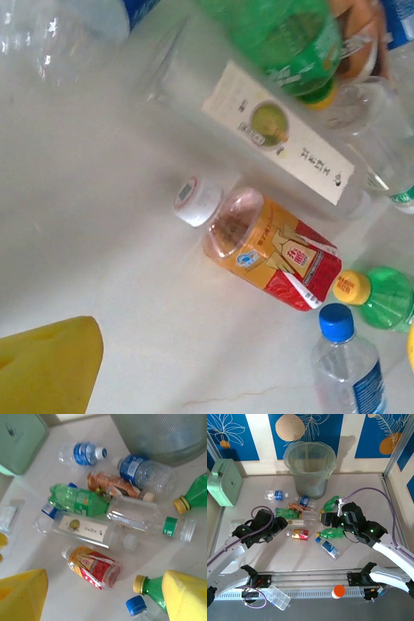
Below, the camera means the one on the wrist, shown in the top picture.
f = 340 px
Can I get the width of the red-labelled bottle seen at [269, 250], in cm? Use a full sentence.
A gripper closing on the red-labelled bottle seen at [269, 250] needs an opening of about 5.4 cm.

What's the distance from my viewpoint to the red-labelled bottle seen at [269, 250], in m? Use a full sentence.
The red-labelled bottle seen at [269, 250] appears at a camera distance of 0.219 m.

